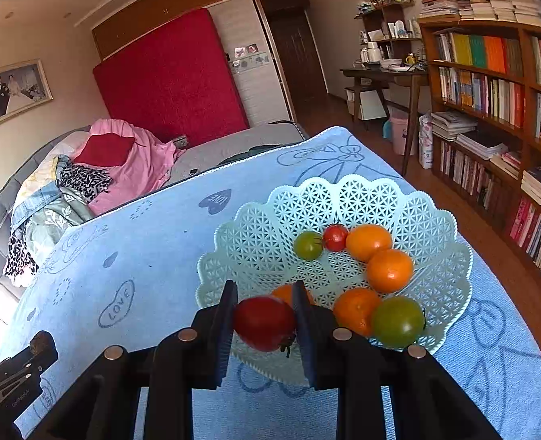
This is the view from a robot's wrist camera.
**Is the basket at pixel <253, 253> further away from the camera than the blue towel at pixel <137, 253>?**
Nope.

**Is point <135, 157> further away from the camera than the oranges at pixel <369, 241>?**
Yep.

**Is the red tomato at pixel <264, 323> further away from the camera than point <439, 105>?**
Nope.

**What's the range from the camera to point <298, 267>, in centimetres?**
Around 24.2 centimetres.

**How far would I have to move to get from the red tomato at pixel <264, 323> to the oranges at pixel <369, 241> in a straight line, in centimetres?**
Approximately 14.7 centimetres.

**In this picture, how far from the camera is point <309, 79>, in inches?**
Point <309, 79> sits about 183.0 inches away.

